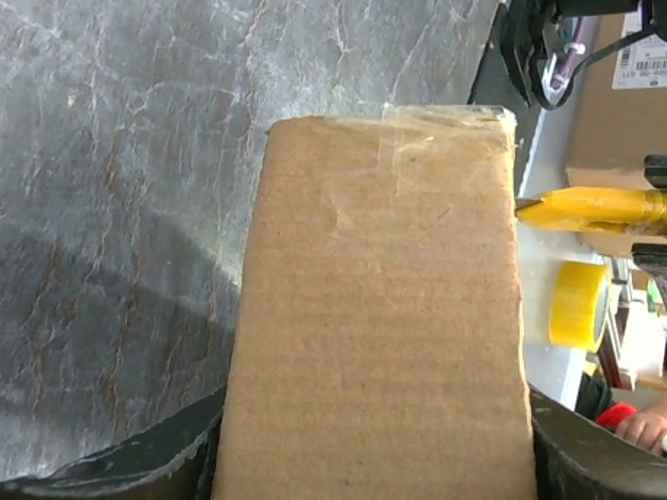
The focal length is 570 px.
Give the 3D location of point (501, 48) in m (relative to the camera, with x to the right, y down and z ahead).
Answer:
(0.113, -0.135, 0.383)

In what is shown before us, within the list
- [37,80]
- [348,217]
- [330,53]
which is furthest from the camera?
[330,53]

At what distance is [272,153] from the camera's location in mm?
119

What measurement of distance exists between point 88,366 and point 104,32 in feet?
0.289

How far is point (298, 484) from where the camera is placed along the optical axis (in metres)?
0.086

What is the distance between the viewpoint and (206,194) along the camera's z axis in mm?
188

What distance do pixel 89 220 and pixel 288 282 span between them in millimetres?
78

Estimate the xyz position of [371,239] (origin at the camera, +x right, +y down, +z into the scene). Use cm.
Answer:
(0.7, -0.2, 10.8)

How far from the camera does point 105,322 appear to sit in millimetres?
163

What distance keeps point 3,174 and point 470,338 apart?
0.367 feet

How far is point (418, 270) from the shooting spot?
0.104m

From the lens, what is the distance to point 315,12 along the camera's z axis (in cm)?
22.3

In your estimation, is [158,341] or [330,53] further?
[330,53]

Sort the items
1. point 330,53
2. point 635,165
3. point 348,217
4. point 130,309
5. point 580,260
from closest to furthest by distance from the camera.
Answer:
point 348,217 < point 130,309 < point 330,53 < point 635,165 < point 580,260

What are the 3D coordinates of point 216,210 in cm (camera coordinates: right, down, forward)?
(-3.8, -1.3, 19.2)

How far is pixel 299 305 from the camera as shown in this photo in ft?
0.332

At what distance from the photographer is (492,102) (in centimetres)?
38.0

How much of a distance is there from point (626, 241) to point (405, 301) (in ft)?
2.014

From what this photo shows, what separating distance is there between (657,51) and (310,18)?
475 millimetres

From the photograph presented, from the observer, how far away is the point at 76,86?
0.150 metres

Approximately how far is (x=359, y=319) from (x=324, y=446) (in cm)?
2.3

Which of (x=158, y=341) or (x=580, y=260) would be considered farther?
(x=580, y=260)

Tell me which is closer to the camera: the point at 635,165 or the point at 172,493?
the point at 172,493
